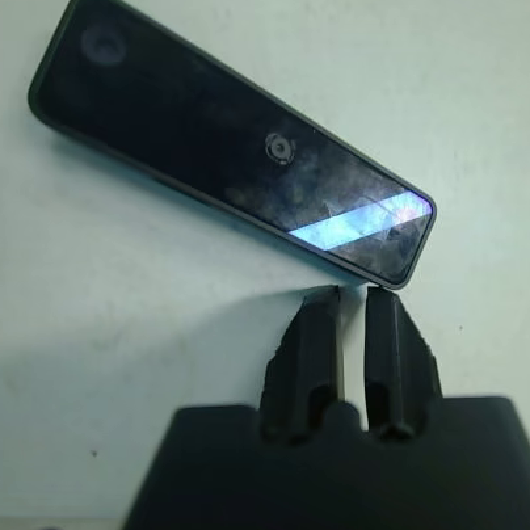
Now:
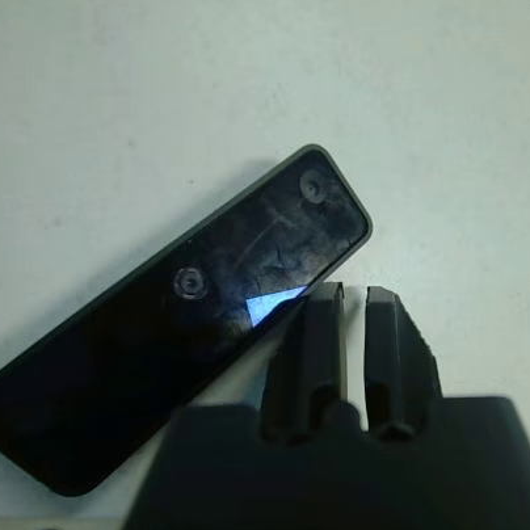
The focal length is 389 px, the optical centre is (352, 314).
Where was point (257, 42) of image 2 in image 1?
out of view
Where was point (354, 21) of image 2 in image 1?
out of view
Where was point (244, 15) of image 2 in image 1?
out of view
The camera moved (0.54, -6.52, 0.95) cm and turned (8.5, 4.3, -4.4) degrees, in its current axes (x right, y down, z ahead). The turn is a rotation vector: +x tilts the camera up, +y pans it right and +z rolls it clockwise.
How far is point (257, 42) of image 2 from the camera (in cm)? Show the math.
Match in image 1: out of view, so can't triangulate
Depth by eye ~ 9.3 cm
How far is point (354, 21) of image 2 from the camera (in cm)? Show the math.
Match in image 1: out of view, so can't triangulate
Depth by eye ~ 10.3 cm
